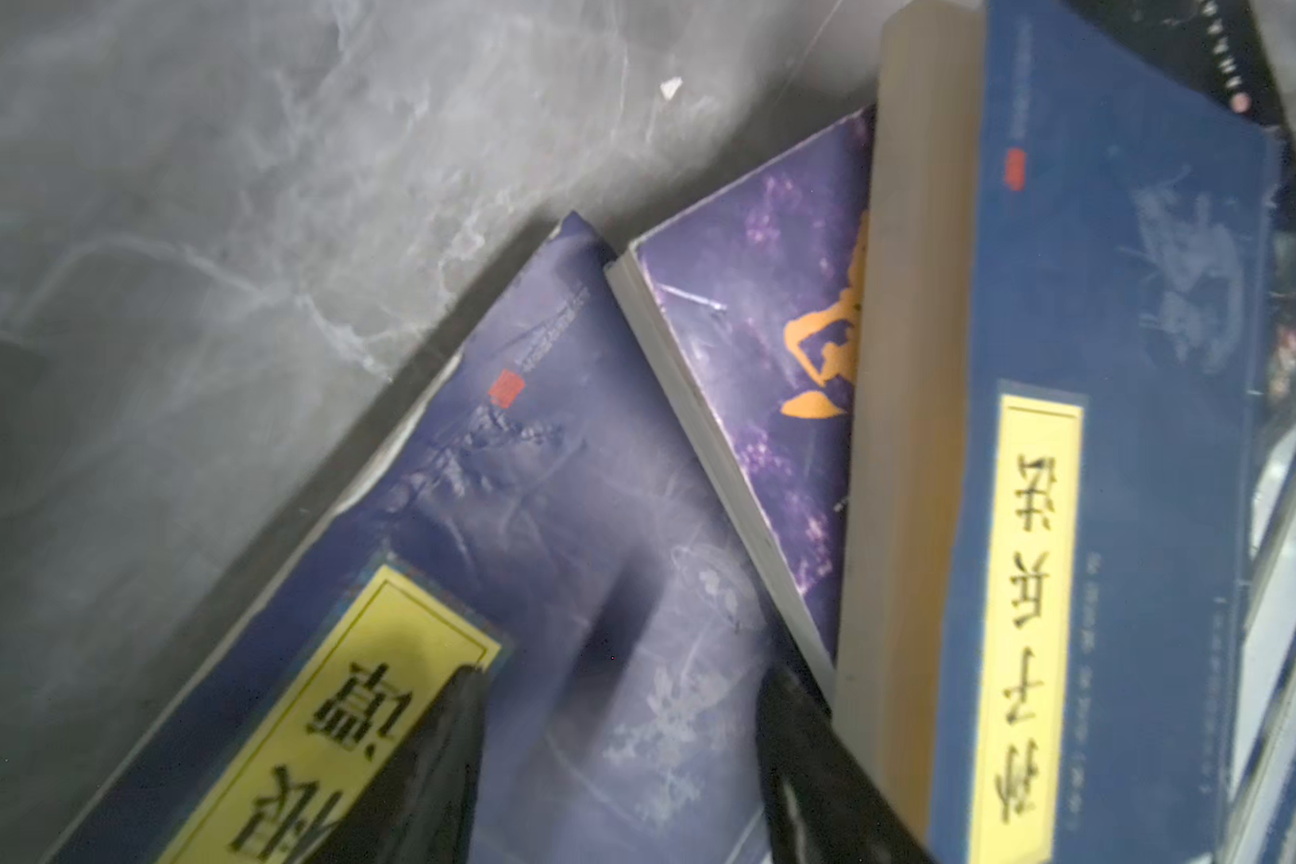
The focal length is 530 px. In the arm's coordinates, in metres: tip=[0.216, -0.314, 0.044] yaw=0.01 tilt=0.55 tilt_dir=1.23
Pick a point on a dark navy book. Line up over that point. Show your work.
Dark navy book: at (530, 548)
Where the gripper would land: (596, 640)
Error right in the image: about -0.014 m
Error up in the image: about 0.020 m
Image right, in the arm's axes = (cos(yaw), sin(yaw)) = (cos(0.01), sin(0.01)) = (1.000, 0.010)
Image up, in the arm's axes = (-sin(yaw), cos(yaw)) = (-0.010, 1.000)
Move = error right * image right + error up * image up = -0.014 * (1.000, 0.010) + 0.020 * (-0.010, 1.000) = (-0.014, 0.020) m
New position = tip + move = (0.216, -0.314) + (-0.014, 0.020) = (0.202, -0.294) m
Length of the move = sqrt((-0.014)^2 + 0.020^2) = 0.024 m
Lined up before the move (within 0.02 m)? 0.024 >= 0.02, so no
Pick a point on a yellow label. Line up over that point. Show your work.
Yellow label: at (372, 680)
Where the gripper would land: (596, 640)
Error right in the image: about -0.045 m
Error up in the image: about -0.002 m
Image right, in the arm's axes = (cos(yaw), sin(yaw)) = (cos(0.01), sin(0.01)) = (1.000, 0.010)
Image up, in the arm's axes = (-sin(yaw), cos(yaw)) = (-0.010, 1.000)
Move = error right * image right + error up * image up = -0.045 * (1.000, 0.010) + (-0.002) * (-0.010, 1.000) = (-0.045, -0.002) m
New position = tip + move = (0.216, -0.314) + (-0.045, -0.002) = (0.171, -0.316) m
Length of the move = sqrt((-0.045)^2 + (-0.002)^2) = 0.045 m
Lined up before the move (within 0.02 m)? 0.045 >= 0.02, so no
